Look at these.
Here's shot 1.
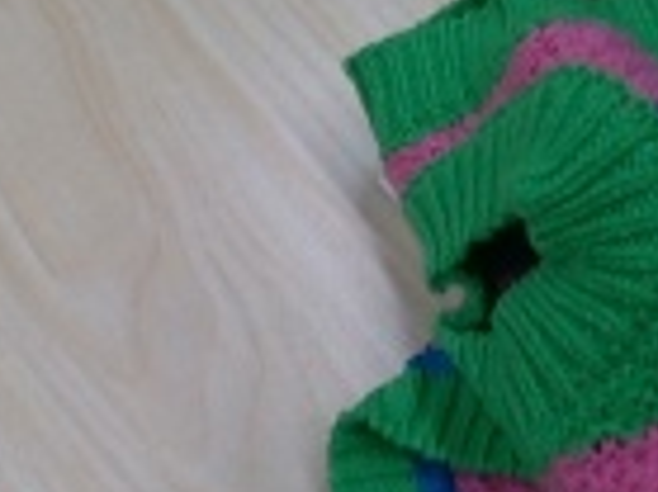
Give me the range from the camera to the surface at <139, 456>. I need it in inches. 7.9
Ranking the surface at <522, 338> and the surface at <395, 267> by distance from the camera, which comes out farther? surface at <395, 267>
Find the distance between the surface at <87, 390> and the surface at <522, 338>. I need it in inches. 3.6
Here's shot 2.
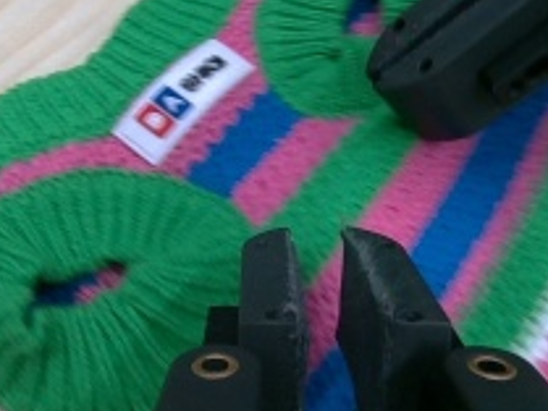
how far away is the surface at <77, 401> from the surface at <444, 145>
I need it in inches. 4.1
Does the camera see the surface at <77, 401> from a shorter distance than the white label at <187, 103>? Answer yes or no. yes
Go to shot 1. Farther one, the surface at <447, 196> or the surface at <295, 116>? surface at <295, 116>
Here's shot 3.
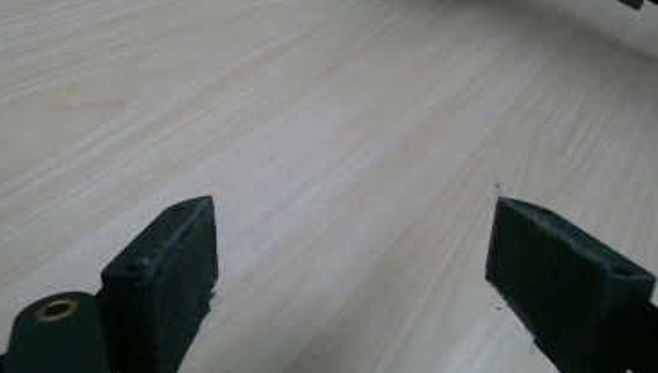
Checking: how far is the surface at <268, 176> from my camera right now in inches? 6.7
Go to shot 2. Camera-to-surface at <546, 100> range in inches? 6.0
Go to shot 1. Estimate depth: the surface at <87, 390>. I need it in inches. 8.2
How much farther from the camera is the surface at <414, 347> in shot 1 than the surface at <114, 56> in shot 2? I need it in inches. 2.2
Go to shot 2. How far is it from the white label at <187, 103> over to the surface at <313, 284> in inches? 2.4
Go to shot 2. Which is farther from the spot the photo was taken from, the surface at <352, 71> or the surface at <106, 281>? surface at <352, 71>
